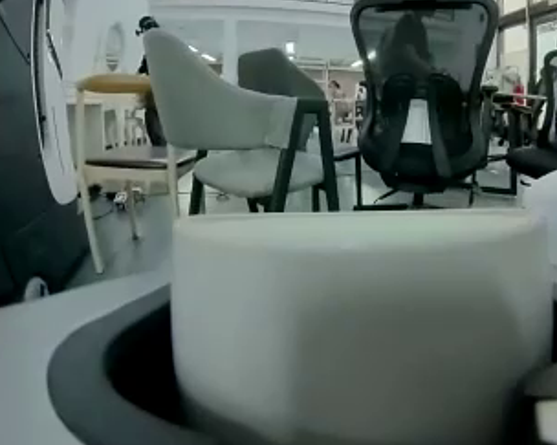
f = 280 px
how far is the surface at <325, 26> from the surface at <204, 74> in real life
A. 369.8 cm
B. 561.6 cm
B
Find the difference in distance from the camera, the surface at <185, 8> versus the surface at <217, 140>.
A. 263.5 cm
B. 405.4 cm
B
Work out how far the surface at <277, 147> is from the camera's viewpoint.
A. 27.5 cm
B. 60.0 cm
B
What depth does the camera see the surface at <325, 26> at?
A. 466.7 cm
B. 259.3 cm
A
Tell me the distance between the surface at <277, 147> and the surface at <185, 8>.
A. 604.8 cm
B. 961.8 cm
A
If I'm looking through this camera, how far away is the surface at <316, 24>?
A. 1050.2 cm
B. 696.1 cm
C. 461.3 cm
C
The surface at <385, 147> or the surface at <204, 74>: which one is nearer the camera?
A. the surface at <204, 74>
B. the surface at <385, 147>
A
